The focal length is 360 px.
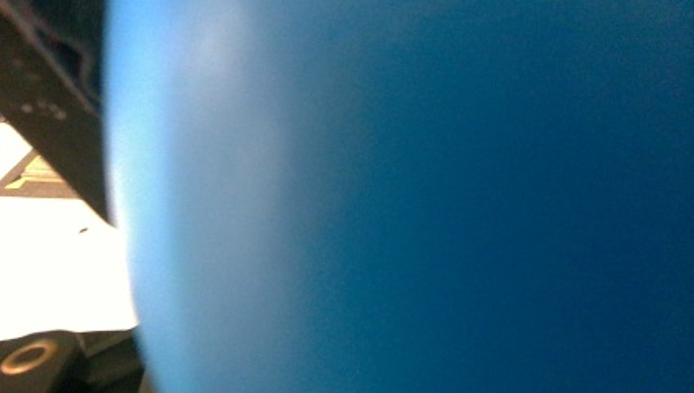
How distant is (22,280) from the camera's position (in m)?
0.722

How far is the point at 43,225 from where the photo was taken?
83.1cm

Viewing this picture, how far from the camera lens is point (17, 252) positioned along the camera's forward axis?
772mm
